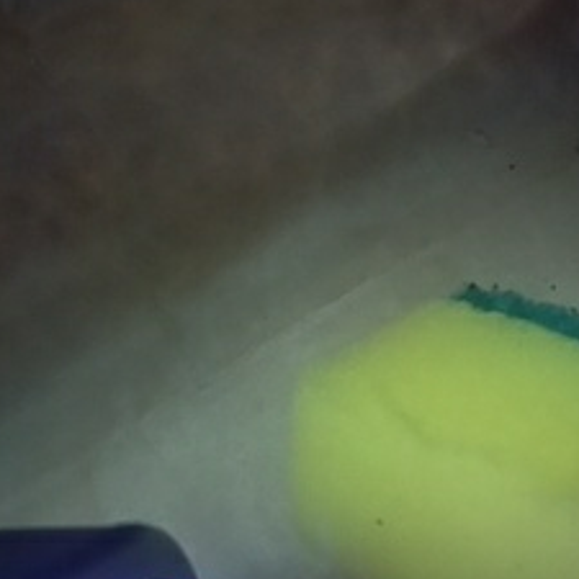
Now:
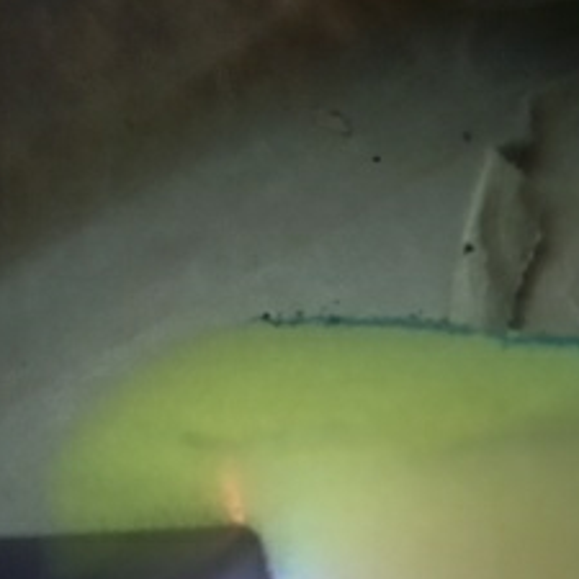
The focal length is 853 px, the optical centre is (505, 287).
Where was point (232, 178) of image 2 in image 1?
[410, 184]
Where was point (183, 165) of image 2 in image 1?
[375, 175]
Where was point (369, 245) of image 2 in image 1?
[509, 233]
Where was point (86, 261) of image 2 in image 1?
[308, 244]
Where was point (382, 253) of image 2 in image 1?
[518, 238]
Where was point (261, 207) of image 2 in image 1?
[430, 204]
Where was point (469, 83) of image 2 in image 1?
out of view
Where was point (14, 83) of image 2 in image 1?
[263, 121]
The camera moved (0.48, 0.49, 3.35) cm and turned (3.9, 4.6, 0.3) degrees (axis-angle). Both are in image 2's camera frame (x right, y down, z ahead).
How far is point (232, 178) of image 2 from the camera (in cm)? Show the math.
In image 1: (410, 184)
Lens distortion: small
With the camera's turn undone = (410, 184) rotated by (-3.9, -4.6, -0.3) degrees = (340, 242)
Shift in x = 340 - 232 = 108 px
Pixels from centre = 340 - 505 = -165 px
Depth = (focal length × move right - pixels from centre × move ahead) / shift = (853 × 0.48 - (-165) × 3.35) / 108 = (409.44 - (-552.75)) / 108 = 962.19 / 108 = 8.9 cm
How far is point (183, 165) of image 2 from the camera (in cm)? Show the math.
In image 1: (375, 175)
Lens distortion: small
With the camera's turn undone = (375, 175) rotated by (-3.9, -4.6, -0.3) degrees = (305, 233)
Shift in x = 305 - 183 = 122 px
Pixels from centre = 305 - 505 = -200 px
Depth = (focal length × move right - pixels from centre × move ahead) / shift = (853 × 0.48 - (-200) × 3.35) / 122 = (409.44 - (-670)) / 122 = 1079.44 / 122 = 8.8 cm
